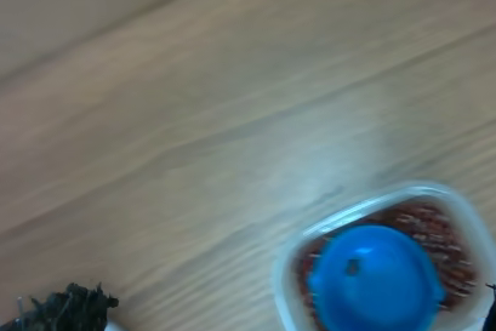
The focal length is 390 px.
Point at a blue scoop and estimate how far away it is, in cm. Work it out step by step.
Location: (374, 284)
Endpoints: (327, 329), (432, 267)
Size in the image = √((432 − 327)² + (329 − 267)²) = 122 px
Real size ≈ 8.7 cm
Distance from the camera = focal length × real size / size in the image = 390 × 8.7 / 122 = 27.8 cm
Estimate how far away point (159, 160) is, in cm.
39.0
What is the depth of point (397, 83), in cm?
37.5
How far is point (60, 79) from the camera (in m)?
0.417
